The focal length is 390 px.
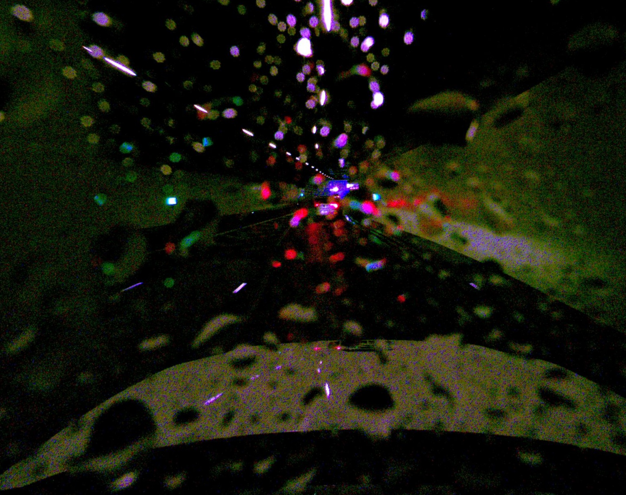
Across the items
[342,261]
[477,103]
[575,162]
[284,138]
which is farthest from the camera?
[284,138]

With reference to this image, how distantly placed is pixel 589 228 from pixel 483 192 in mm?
3460

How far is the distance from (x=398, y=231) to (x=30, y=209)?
1346 centimetres

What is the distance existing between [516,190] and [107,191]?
5728mm

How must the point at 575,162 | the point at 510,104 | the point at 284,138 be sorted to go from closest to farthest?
the point at 575,162 → the point at 510,104 → the point at 284,138

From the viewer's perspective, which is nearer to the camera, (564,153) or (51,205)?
(51,205)

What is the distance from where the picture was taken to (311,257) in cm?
962

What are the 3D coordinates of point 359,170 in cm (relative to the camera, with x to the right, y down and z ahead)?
(360, -565, 2810)

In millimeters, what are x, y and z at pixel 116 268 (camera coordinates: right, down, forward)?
(-1517, 136, 3331)

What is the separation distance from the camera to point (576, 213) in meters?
4.44

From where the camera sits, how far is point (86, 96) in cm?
317

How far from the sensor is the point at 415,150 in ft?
41.5

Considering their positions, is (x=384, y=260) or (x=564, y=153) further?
(x=384, y=260)

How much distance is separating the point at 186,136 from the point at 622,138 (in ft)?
72.5

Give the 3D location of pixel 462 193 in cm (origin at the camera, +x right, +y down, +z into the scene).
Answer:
(358, -127, 882)

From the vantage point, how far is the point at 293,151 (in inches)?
1232

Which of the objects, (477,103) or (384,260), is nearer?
(477,103)

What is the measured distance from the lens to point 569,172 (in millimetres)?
4502

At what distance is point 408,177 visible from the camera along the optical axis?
45.7 ft

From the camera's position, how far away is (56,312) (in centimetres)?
302

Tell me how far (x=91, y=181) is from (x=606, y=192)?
4.92 meters

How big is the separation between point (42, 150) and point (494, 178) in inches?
266

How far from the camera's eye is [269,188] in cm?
4393
